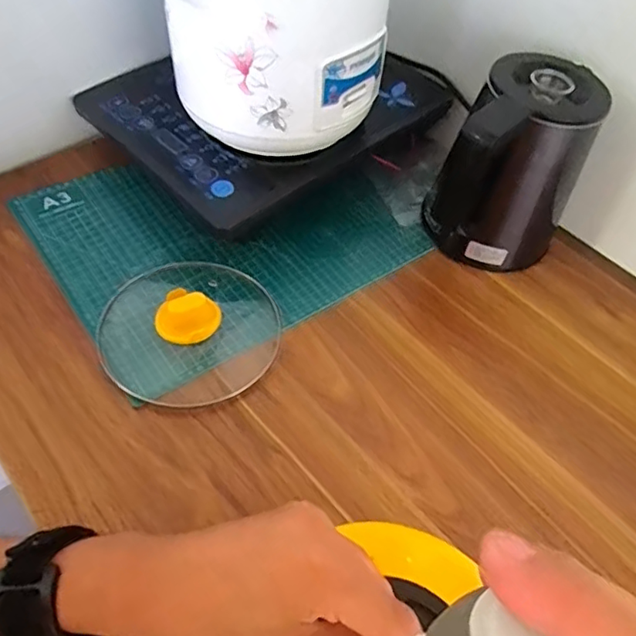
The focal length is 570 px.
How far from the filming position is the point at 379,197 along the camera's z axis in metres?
0.651

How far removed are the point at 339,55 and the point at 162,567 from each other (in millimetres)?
419

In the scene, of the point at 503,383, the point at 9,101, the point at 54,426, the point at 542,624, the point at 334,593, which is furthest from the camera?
the point at 9,101

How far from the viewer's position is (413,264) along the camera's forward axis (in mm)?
602

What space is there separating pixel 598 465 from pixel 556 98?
0.327 meters

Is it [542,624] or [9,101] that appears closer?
[542,624]

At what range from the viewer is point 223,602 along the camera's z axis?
23.1 cm

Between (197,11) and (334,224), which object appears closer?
(197,11)

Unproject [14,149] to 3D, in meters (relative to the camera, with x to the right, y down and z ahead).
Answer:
(-0.347, -0.193, 0.648)

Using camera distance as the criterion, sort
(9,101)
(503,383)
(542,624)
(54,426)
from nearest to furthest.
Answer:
(542,624) → (54,426) → (503,383) → (9,101)

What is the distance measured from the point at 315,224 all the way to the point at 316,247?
3.5 centimetres

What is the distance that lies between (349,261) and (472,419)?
213mm

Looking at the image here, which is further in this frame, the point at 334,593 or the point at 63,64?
the point at 63,64

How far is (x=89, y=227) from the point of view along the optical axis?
591 mm

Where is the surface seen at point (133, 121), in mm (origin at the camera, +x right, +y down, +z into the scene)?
(-195, -207, 598)

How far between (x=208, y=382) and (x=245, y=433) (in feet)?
0.187

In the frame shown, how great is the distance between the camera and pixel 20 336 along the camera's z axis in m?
0.504

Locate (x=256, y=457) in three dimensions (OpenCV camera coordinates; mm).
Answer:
(-49, 111, 454)

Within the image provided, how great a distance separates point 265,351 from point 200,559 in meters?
0.269

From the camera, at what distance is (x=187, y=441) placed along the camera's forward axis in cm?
46.0

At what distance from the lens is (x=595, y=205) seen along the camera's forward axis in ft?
1.978

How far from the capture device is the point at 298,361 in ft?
1.655

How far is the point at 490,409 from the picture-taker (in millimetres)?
495
